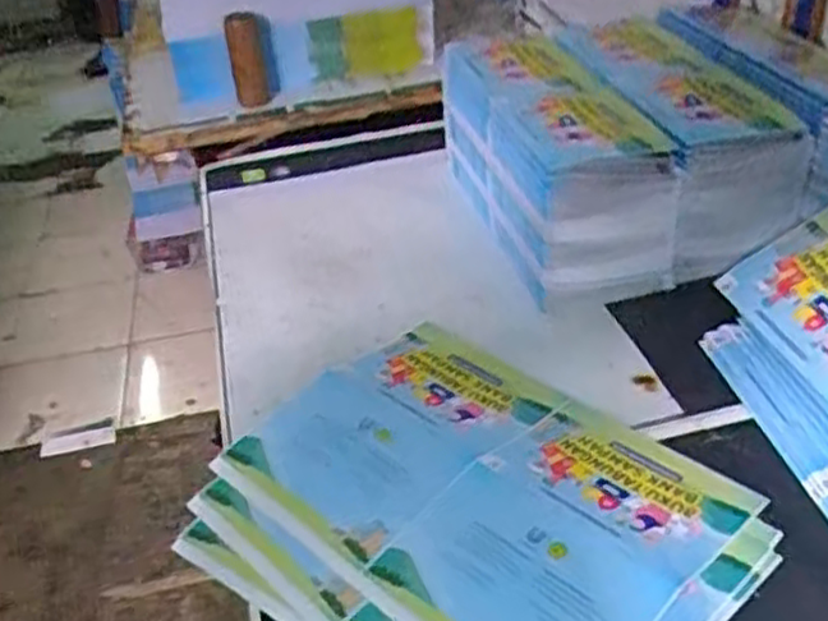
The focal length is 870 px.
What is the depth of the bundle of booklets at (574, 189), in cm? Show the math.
Edges: (541, 35), (541, 309)
Physical span: about 26.5 cm
Span in the image = 309 - 35 = 274 px
Depth = focal length * physical span / span in the image = 870 * 26.5 / 274 = 84.1 cm
